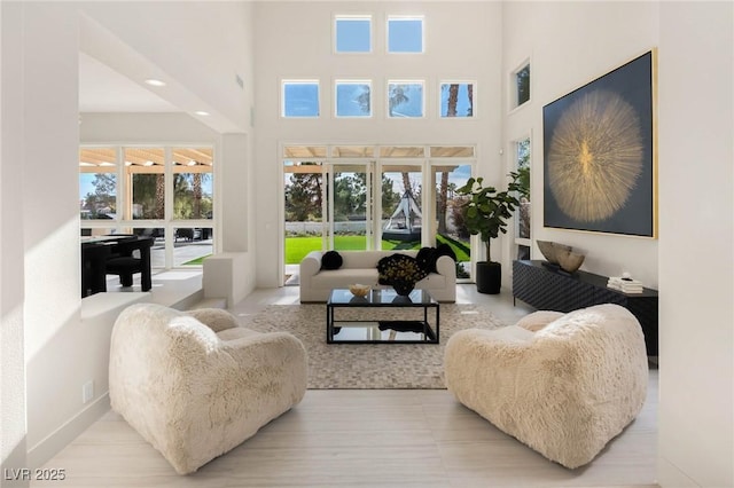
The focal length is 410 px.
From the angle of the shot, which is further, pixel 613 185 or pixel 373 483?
pixel 613 185

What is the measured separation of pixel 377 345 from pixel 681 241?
2.81m

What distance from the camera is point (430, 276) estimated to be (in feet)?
20.0

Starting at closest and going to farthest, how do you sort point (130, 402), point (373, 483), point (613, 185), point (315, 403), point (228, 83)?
point (373, 483) < point (130, 402) < point (315, 403) < point (613, 185) < point (228, 83)

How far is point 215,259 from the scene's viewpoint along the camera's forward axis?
5801 millimetres

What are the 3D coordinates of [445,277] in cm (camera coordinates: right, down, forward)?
(116, 50, 609)

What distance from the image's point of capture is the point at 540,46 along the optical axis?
589cm

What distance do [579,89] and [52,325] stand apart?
5400 mm

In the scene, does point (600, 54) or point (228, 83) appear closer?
point (600, 54)

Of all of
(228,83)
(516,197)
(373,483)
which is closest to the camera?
(373,483)

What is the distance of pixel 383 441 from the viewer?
2410 millimetres

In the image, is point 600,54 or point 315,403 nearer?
point 315,403

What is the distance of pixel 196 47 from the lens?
4.55 metres

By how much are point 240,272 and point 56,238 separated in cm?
393

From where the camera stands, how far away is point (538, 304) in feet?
16.3

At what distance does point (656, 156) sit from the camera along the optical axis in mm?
3623

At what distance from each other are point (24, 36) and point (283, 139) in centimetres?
532

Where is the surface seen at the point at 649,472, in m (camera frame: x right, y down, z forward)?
(1.45, 1.17, 2.12)

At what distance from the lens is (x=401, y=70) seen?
7.37 metres

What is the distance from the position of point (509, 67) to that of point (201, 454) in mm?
7199

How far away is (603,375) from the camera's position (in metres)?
2.19

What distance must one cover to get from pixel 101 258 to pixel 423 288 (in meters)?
4.16

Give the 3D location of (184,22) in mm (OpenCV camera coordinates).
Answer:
(-1873, -2272, 4219)
